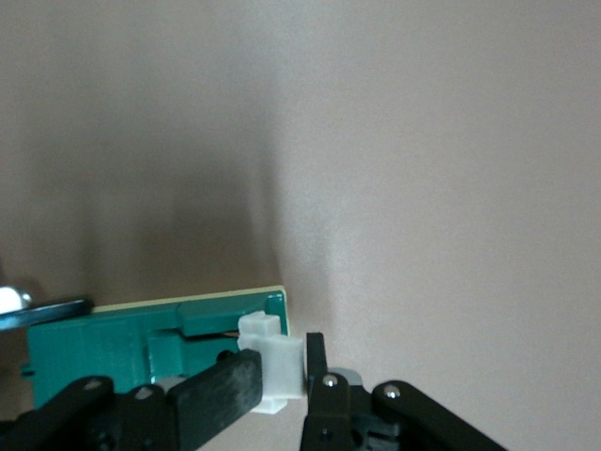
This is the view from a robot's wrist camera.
Q: the depth at pixel column 474, row 210 (cm)? Round it. Digits only.
A: 22
Q: depth of pixel column 575, row 318
[cm] Round it. Digits only.
A: 23
Q: Which one is closer up, pixel column 216, row 253 or pixel column 232, row 333?
A: pixel column 232, row 333
Q: In the actual world, pixel column 232, row 333 is how far from pixel column 181, row 220 (cm)? Round it. Digits only.
A: 7
Q: Is distance camera to pixel column 442, row 316 smaller than 15 centimeters? True or false?
A: False.
Q: How far into the scene is pixel column 181, row 220, counting from the camera (cm)? Round it. Digits only.
A: 20
Q: How far into the scene is pixel column 545, row 32, counting from the camera (cm)? Round it. Digits only.
A: 22
